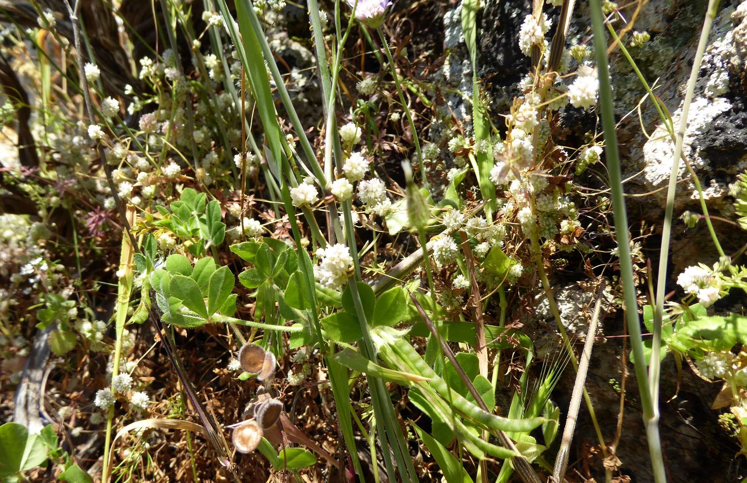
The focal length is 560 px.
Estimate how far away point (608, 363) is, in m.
0.18
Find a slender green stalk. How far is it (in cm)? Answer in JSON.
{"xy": [565, 336], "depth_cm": 17.0}
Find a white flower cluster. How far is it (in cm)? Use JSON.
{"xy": [333, 265], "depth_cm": 13.5}
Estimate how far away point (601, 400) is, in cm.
18.4
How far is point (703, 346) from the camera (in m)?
0.15
